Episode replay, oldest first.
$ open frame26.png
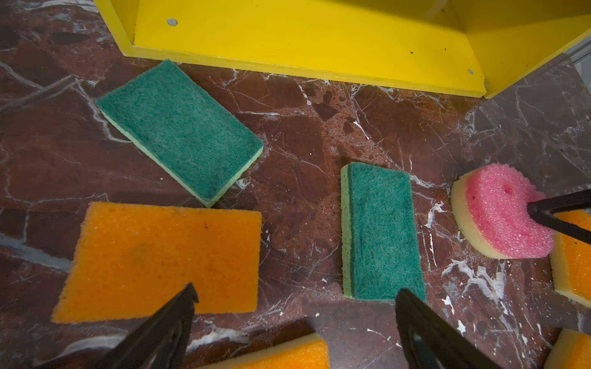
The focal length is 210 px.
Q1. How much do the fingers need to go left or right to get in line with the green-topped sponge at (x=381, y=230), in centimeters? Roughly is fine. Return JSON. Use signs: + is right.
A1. {"right_cm": 8}

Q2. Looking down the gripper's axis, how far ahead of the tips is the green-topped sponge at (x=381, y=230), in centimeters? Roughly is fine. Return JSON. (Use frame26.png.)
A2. {"result_cm": 9}

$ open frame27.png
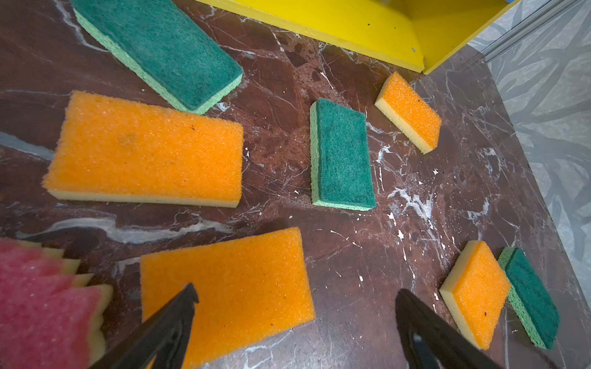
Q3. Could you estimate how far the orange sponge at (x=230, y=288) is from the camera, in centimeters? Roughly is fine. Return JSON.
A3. {"result_cm": 15}

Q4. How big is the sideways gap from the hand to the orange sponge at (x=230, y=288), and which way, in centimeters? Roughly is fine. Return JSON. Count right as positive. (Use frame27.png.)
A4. {"right_cm": -5}

